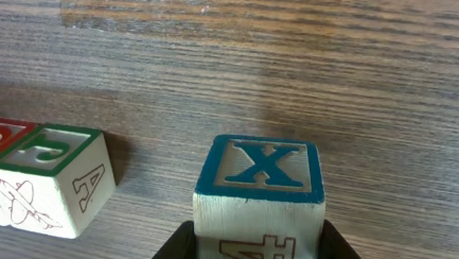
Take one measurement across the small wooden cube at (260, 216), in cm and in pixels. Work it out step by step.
Actual size ≈ 2.9 cm
Edges: (194, 210), (323, 222)
Size in pixels = √((323 - 194)² + (222 - 210)²) = 130 px
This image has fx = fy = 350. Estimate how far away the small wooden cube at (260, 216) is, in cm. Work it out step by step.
Depth = focal length · actual size / size in pixels = 350 · 2.9 / 130 = 7.8 cm
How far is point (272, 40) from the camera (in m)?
0.106
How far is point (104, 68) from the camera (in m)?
0.123
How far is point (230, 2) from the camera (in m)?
0.103
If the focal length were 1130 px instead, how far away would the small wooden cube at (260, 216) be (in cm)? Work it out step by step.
Depth = focal length · actual size / size in pixels = 1130 · 2.9 / 130 = 25.2 cm
